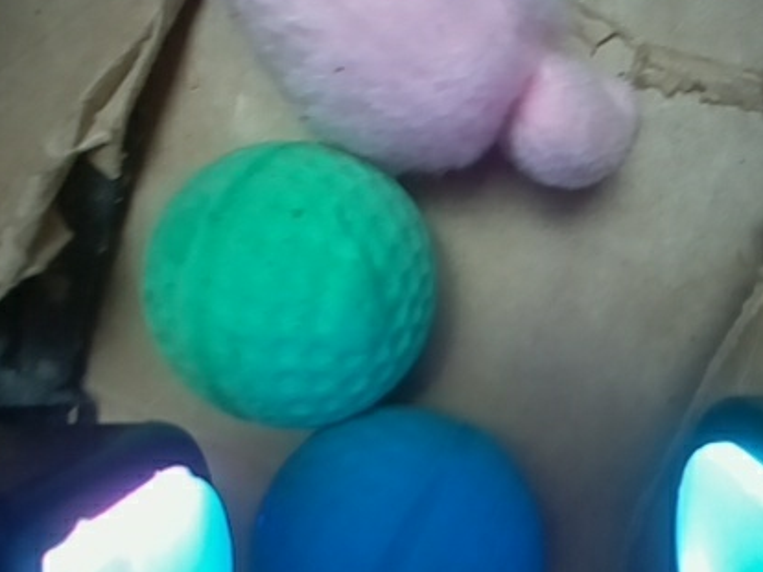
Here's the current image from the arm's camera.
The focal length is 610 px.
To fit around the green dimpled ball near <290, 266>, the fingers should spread 1.6 in.
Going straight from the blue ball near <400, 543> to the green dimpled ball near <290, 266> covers 1.5 in.
